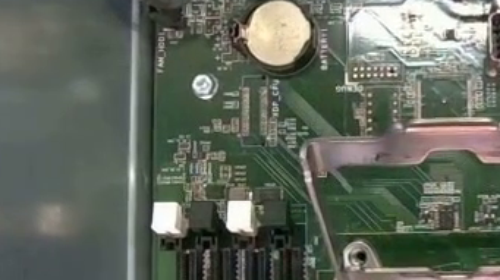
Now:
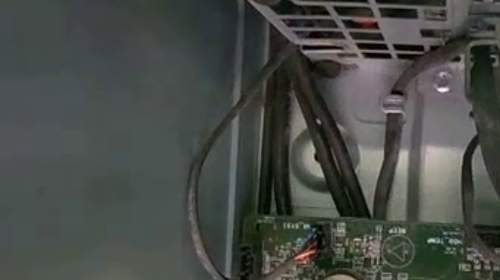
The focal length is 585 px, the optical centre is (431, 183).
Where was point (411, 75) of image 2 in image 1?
out of view
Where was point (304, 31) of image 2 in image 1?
out of view
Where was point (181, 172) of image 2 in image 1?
out of view
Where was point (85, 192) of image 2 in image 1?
out of view
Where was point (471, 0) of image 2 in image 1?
out of view
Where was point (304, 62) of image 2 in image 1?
out of view
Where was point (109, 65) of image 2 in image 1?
out of view
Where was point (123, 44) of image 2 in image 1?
out of view
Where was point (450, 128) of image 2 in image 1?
out of view
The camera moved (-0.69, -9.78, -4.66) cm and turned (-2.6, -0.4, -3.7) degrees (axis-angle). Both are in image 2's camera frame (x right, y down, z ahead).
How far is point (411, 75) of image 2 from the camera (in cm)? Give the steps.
In image 1: out of view, so can't triangulate
Depth ~ 22.5 cm
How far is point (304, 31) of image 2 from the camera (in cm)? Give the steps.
In image 1: out of view, so can't triangulate
Depth ~ 19.2 cm
